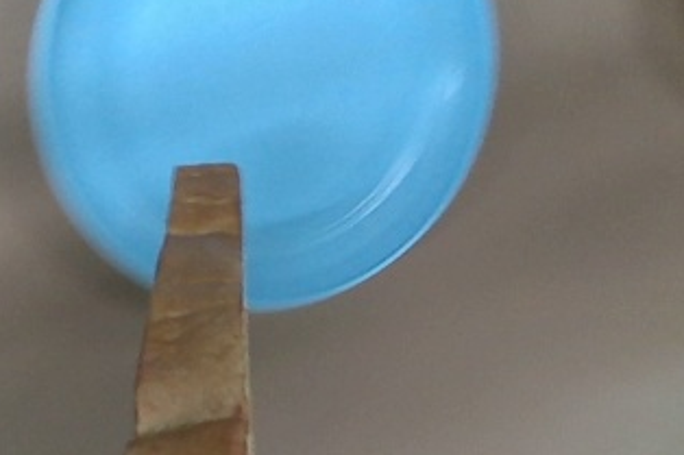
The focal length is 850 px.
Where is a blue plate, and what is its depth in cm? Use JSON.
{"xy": [271, 7], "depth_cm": 35.9}
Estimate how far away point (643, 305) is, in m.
0.479
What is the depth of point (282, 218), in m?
0.389
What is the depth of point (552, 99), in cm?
41.7
